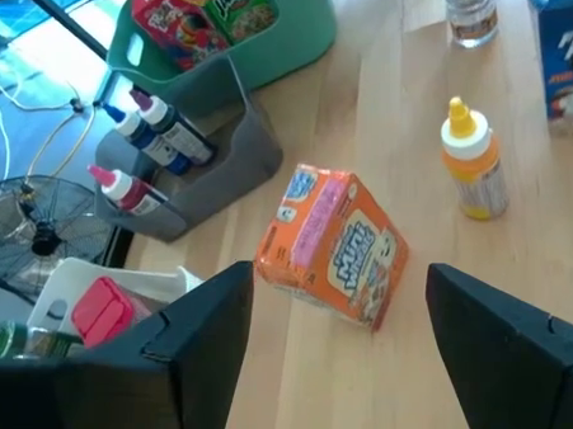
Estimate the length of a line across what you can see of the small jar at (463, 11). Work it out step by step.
Physical size ≈ 4.2 cm
Edge pixels: (446, 13), (495, 9)
Size in pixels = √((495 − 446)² + (13 − 9)²) = 49 px
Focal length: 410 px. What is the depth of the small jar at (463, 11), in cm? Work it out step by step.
Distance from the camera = focal length × physical size / size in pixels = 410 × 4.2 / 49 = 35.1 cm
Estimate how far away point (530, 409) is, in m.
0.065
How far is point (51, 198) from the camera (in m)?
1.618
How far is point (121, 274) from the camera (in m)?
0.401
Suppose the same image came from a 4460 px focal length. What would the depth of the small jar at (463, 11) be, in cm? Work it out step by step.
Distance from the camera = focal length × physical size / size in pixels = 4460 × 4.2 / 49 = 382.3 cm
